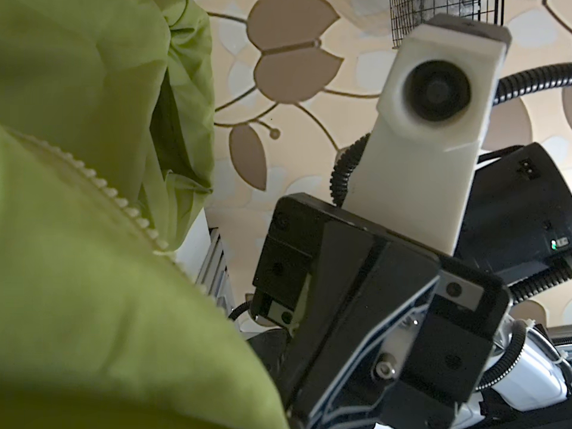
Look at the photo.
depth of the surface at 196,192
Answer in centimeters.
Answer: Approximately 35.2cm.
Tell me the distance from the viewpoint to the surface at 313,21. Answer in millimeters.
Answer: Approximately 590mm.
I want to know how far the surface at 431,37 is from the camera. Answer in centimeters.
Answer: Approximately 13.6cm.
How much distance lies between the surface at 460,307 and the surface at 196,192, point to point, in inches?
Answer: Approximately 9.7in.
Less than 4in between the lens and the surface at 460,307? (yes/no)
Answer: No.
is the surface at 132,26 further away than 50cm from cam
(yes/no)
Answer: No.
